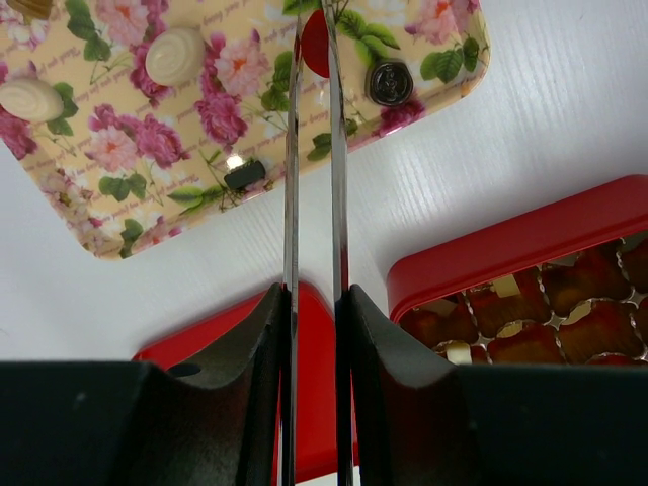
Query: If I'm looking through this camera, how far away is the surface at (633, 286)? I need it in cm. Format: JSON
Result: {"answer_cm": 22.0}
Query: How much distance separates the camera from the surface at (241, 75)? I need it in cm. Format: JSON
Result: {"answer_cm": 23.8}
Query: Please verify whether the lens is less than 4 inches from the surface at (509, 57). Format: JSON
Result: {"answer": false}
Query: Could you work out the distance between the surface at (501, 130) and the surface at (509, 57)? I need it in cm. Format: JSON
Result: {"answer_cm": 4.0}
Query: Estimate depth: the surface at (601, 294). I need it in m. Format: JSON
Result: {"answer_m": 0.230}
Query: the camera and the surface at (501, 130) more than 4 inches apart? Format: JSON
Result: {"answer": true}
